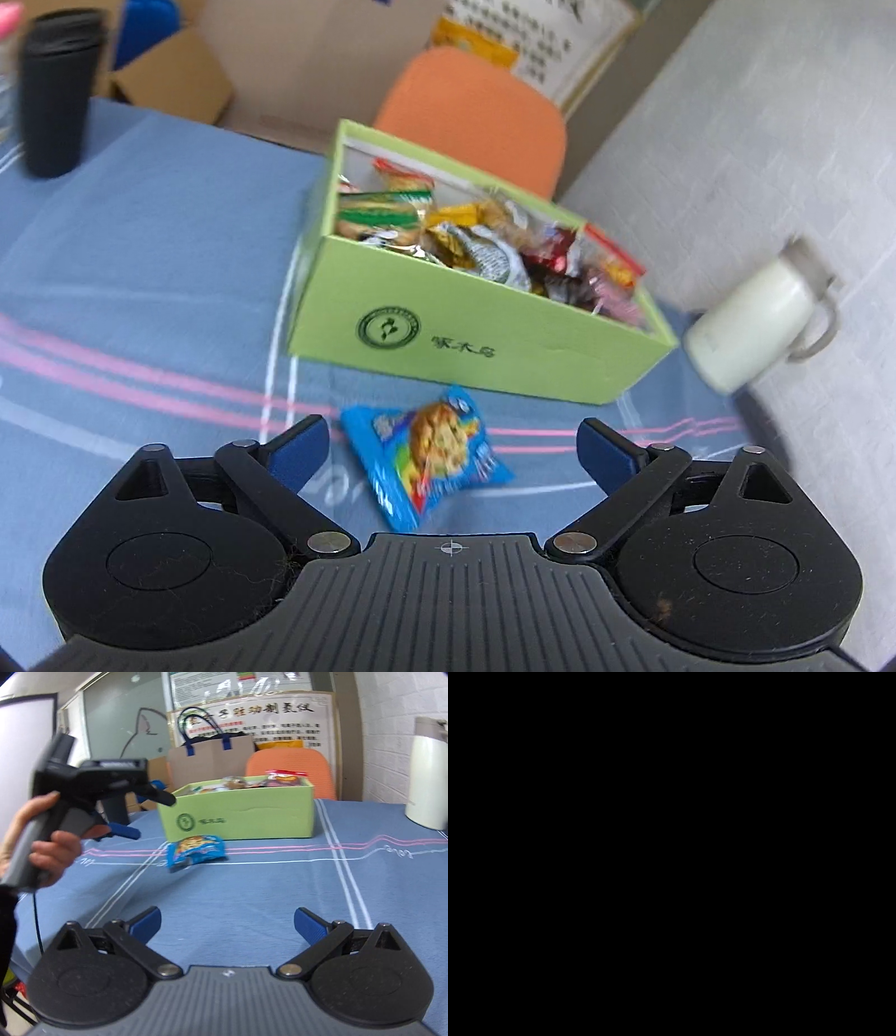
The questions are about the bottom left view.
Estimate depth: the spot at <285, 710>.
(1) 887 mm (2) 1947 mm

1

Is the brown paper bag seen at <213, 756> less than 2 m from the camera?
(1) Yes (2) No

1

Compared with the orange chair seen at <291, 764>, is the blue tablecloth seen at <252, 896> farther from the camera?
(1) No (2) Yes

1

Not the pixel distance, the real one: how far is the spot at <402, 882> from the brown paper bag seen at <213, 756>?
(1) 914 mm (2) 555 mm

1

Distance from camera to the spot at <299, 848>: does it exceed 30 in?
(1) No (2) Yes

1

